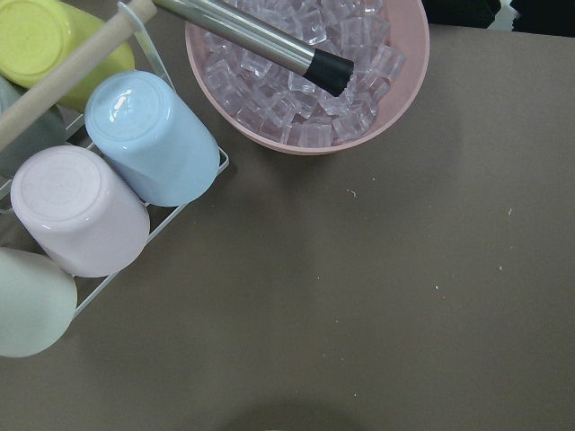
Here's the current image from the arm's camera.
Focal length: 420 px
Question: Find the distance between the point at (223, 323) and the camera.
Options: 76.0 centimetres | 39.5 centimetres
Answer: 39.5 centimetres

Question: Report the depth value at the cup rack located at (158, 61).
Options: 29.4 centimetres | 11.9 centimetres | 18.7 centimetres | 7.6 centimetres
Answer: 29.4 centimetres

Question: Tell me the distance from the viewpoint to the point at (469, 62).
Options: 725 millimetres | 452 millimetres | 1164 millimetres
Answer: 452 millimetres

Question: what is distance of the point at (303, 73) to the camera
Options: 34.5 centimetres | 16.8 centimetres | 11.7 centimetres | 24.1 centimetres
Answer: 34.5 centimetres

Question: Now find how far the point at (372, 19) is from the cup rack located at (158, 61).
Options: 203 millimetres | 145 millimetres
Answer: 203 millimetres

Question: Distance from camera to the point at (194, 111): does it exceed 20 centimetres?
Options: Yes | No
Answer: Yes

